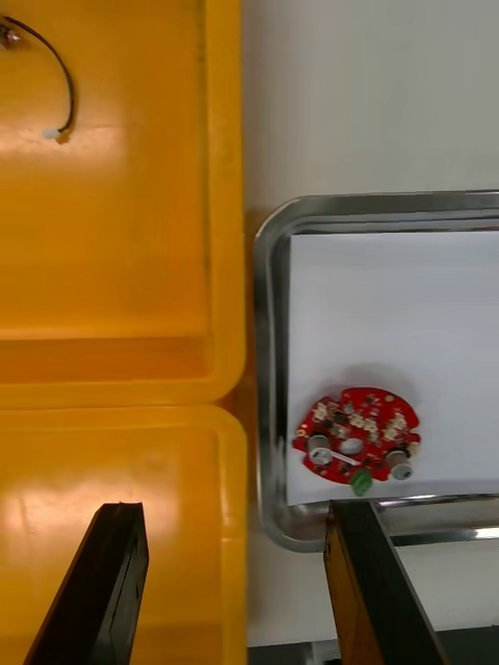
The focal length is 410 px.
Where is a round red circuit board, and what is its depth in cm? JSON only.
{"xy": [379, 423], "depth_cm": 29.7}
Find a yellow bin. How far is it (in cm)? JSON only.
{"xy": [129, 255], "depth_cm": 26.8}
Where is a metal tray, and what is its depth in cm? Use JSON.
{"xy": [428, 517], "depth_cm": 31.7}
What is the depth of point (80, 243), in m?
0.26
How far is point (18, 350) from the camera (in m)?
0.27
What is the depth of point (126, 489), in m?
0.31
